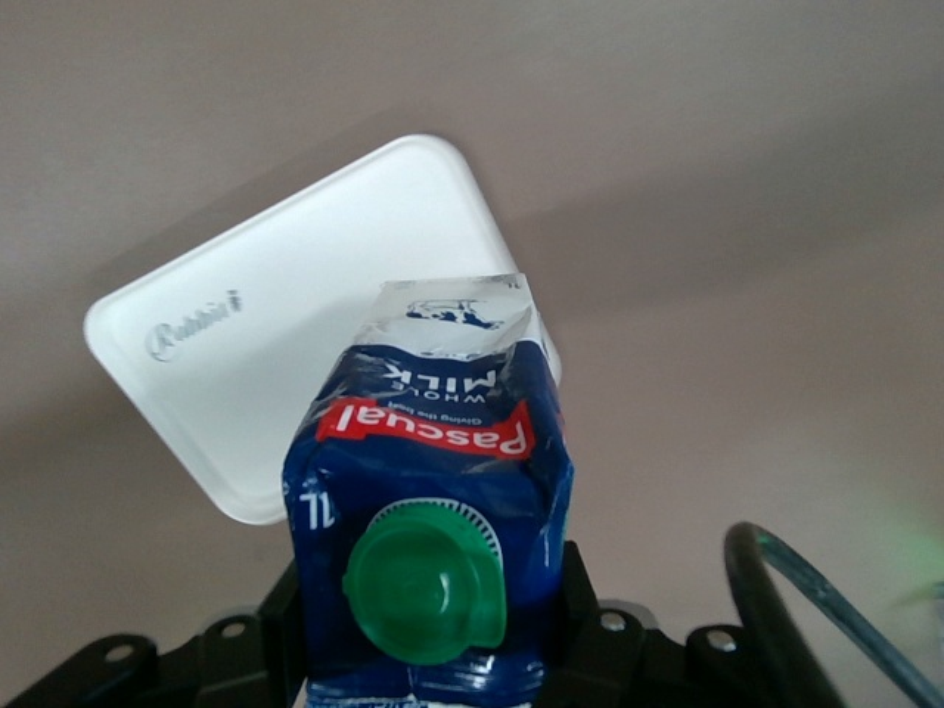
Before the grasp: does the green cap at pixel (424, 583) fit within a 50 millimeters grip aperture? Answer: yes
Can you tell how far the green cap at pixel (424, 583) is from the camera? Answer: 117 millimeters
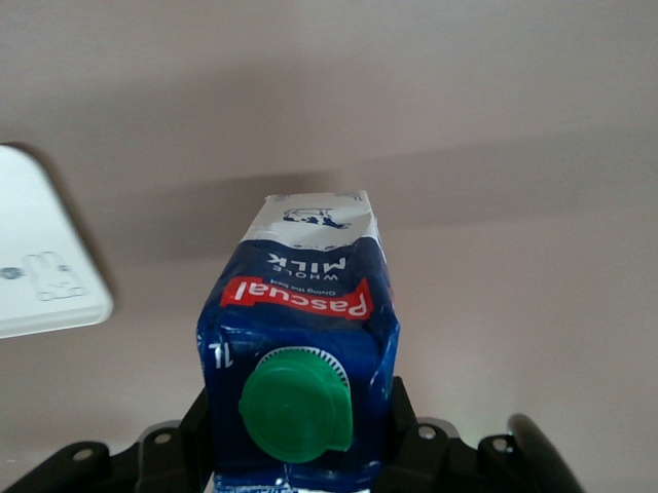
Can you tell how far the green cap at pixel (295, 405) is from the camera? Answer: 118 millimeters
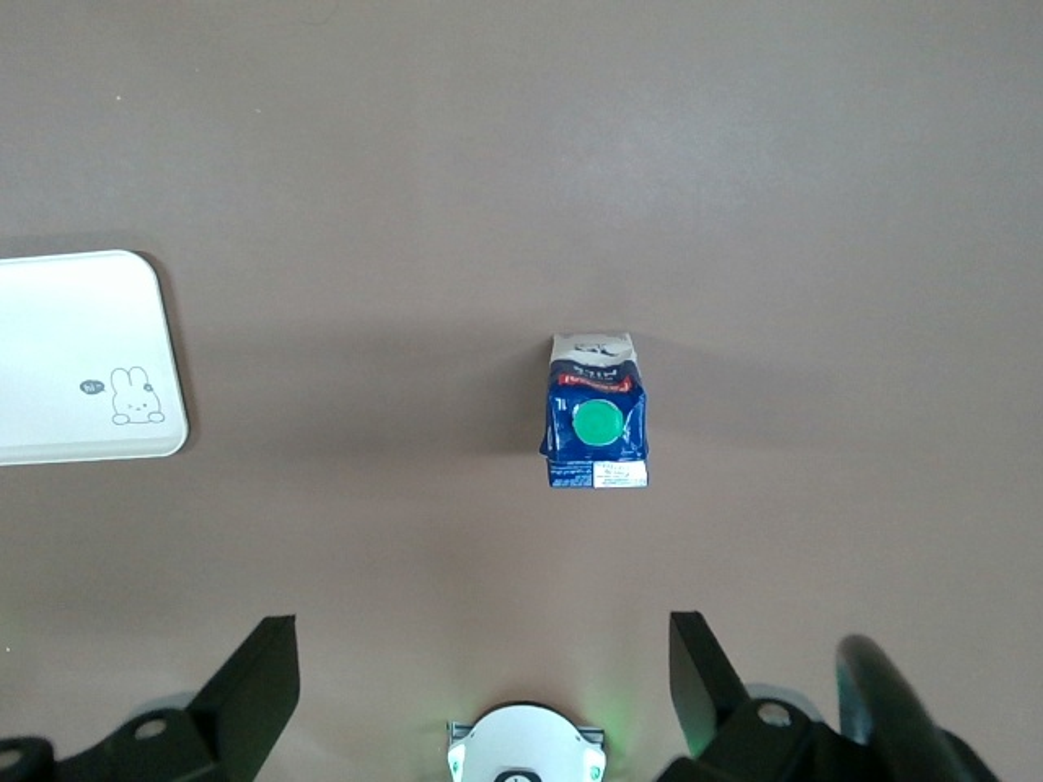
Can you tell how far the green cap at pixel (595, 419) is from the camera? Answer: 447 millimeters
